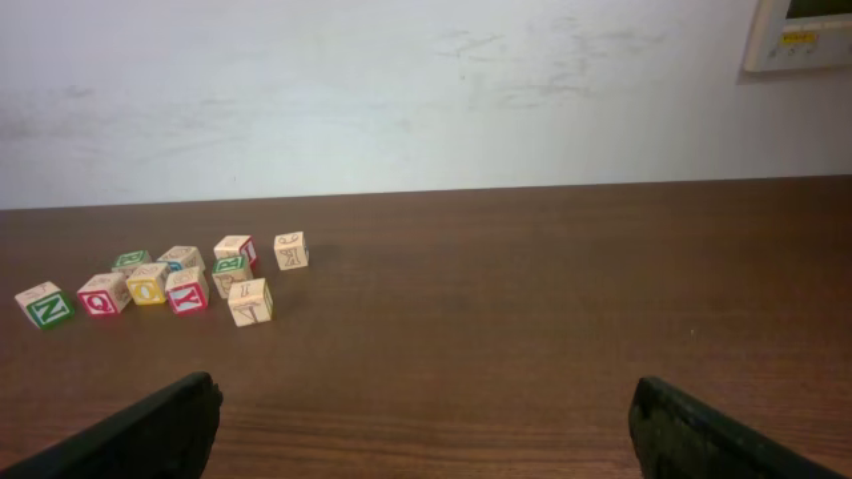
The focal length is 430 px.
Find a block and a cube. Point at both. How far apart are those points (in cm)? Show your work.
Block: at (45, 305), depth ≈ 41.0 cm
Cube: at (104, 293), depth ≈ 41.2 cm
Difference in the image plane ≈ 5.6 cm
Depth difference = 41.2 − 41.0 = 0.2 cm
Straight-line distance = √(difference in the image plane² + depth difference²) = √(5.6² + 0.2²) = 5.6 cm
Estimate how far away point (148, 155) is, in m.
0.642
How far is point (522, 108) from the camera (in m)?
0.565
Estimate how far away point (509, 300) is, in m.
0.396
